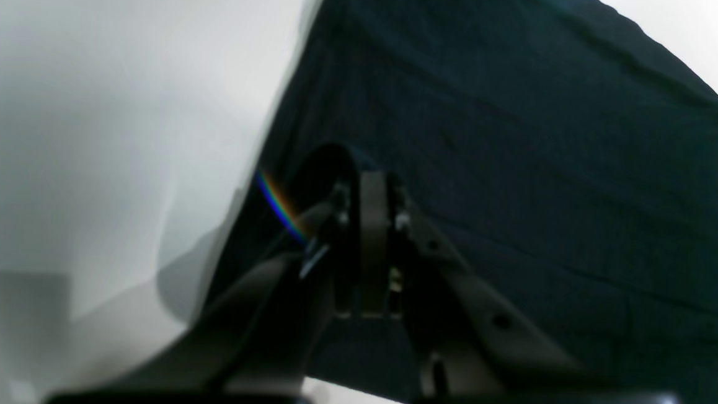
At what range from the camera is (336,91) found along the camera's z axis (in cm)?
19.1

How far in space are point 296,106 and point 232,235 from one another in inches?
2.96

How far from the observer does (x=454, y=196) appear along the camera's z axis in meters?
0.207

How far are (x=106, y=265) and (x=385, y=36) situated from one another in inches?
7.65

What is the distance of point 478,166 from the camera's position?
218mm

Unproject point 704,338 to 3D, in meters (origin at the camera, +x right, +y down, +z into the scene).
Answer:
(0.262, 0.103, 0.246)

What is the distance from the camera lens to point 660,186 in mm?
263

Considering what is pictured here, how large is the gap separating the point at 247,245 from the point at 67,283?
0.237 feet

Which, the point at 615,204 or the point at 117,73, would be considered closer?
the point at 117,73

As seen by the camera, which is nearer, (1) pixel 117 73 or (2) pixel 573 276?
(1) pixel 117 73

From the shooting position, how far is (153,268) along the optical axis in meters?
0.150

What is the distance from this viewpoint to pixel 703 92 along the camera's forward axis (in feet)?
1.031

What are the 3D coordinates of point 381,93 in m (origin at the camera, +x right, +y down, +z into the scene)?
(0.014, -0.067, 0.206)

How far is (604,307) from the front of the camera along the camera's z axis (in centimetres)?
22.7

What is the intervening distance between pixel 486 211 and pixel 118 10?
23.0 centimetres

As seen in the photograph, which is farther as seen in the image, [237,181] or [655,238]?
[655,238]

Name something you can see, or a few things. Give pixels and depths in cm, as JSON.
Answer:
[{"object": "black cloth", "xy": [519, 126], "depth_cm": 23.6}]

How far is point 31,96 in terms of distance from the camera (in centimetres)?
15.1
